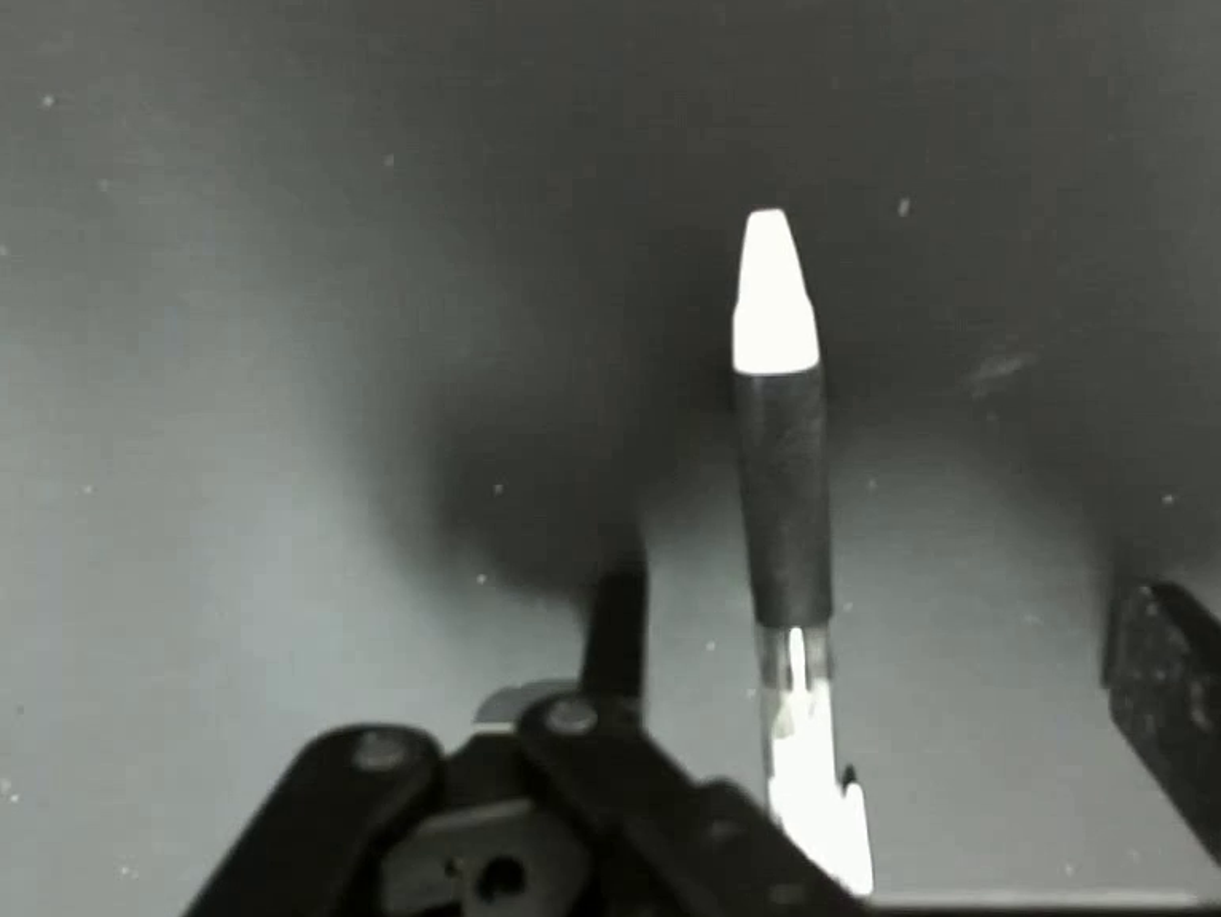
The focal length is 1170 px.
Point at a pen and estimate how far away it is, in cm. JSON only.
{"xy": [777, 351], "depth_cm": 15.1}
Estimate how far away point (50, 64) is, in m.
0.140
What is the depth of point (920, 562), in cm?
16.7
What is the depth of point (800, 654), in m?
0.166
